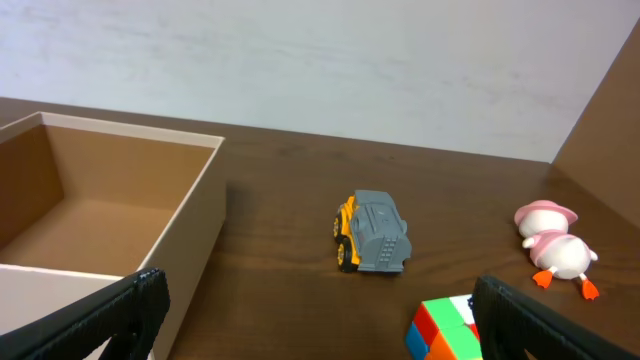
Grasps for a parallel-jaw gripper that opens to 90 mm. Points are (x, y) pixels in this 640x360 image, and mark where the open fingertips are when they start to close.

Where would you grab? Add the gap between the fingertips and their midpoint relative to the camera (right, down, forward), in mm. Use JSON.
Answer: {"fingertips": [[328, 227], [415, 239]], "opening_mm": 90, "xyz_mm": [56, 55, 330]}

